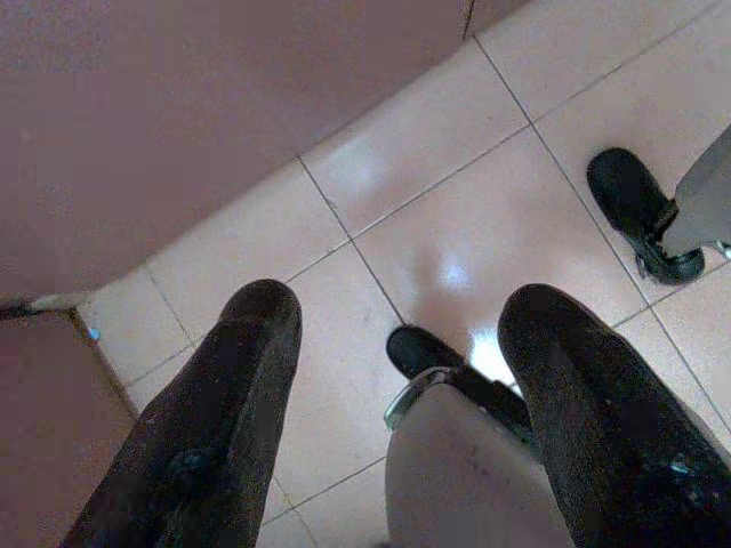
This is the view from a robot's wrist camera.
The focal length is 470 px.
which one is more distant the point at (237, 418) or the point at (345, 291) The point at (345, 291).
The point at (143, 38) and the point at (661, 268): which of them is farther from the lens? The point at (661, 268).
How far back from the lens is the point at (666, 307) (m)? 0.647 m.
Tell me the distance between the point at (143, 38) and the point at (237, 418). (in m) 0.307 m.
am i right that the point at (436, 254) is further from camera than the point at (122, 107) Yes.
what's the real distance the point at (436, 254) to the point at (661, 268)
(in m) 0.304 m.
